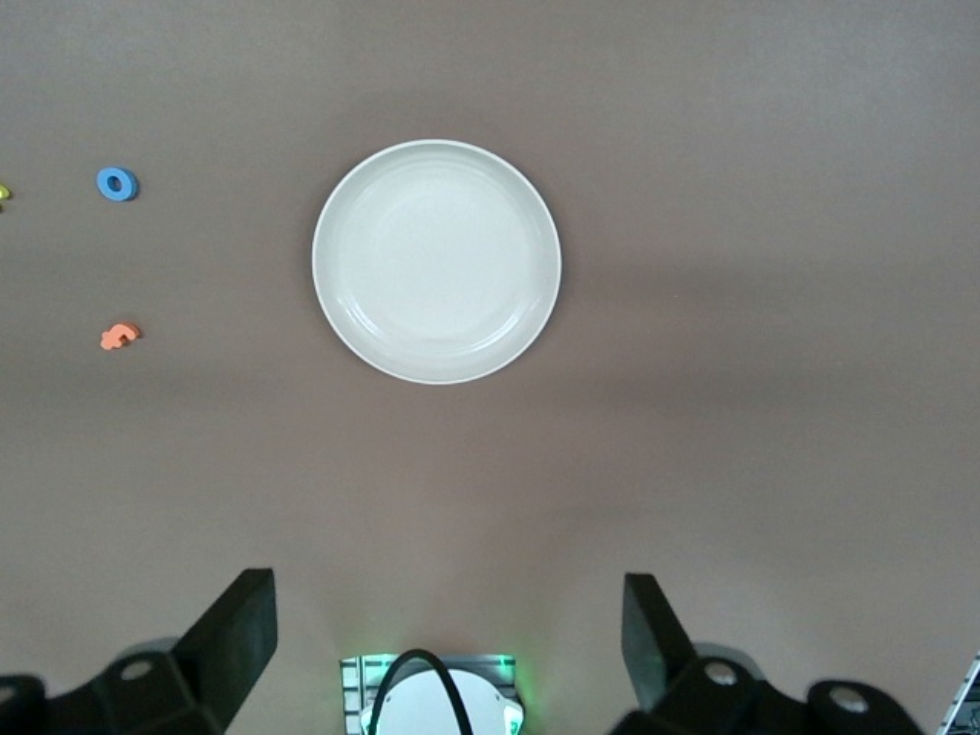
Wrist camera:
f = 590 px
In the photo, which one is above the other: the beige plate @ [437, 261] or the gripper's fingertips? In the photo, the beige plate @ [437, 261] is above the gripper's fingertips.
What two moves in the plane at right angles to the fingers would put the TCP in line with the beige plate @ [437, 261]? 3.3 centimeters left and 11.1 centimeters up.
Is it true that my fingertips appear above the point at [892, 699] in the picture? Yes.
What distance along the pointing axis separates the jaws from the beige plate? Around 34.2 centimeters to go.
